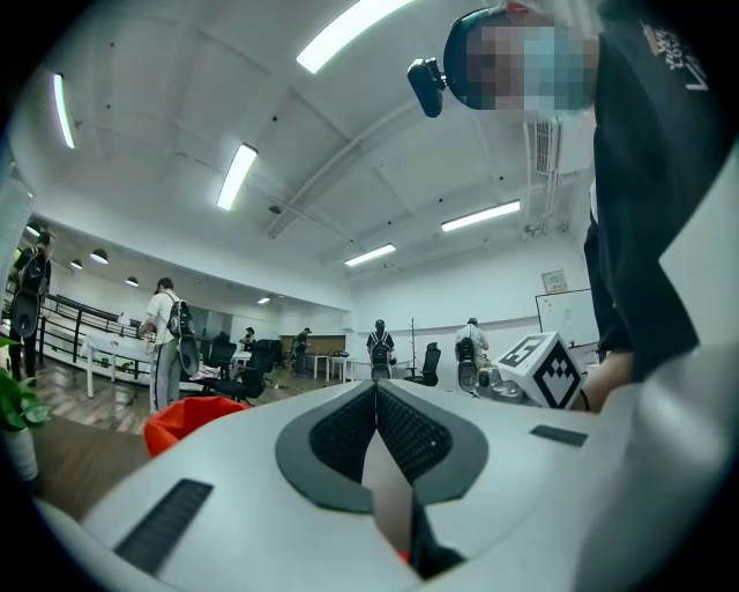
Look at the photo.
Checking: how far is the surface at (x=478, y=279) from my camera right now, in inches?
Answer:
It's about 131.0 inches away.
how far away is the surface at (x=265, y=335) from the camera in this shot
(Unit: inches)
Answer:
It's 179.0 inches away.
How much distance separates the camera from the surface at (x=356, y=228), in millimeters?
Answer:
Looks like 3510 millimeters.
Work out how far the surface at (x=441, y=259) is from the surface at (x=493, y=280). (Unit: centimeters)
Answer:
126.3 centimeters
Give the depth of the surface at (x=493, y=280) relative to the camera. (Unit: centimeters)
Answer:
Close to 313.1 centimeters.
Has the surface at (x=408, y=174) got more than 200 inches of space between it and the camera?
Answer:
no
